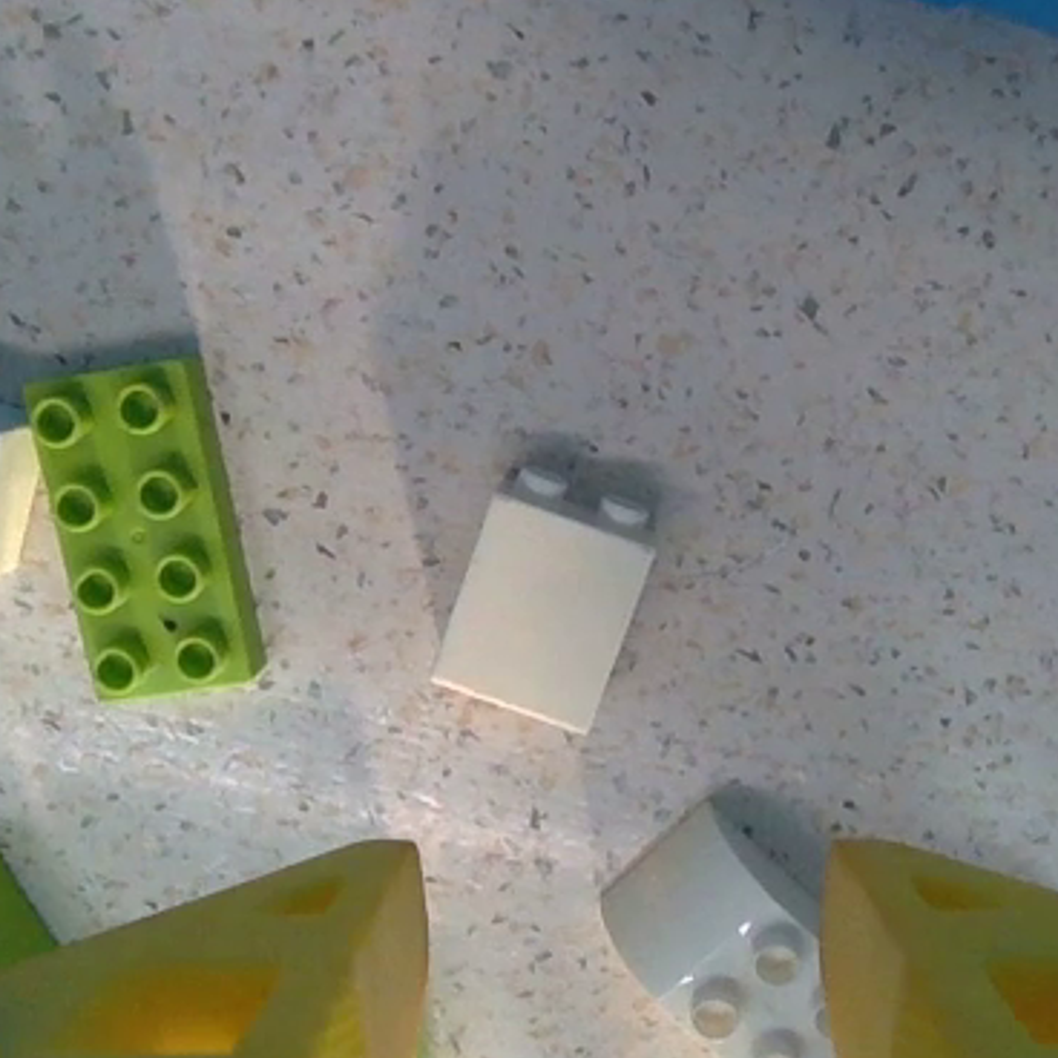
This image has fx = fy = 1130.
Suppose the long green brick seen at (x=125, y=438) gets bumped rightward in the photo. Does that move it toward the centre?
yes
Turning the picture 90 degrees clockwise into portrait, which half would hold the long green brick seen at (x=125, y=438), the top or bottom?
top
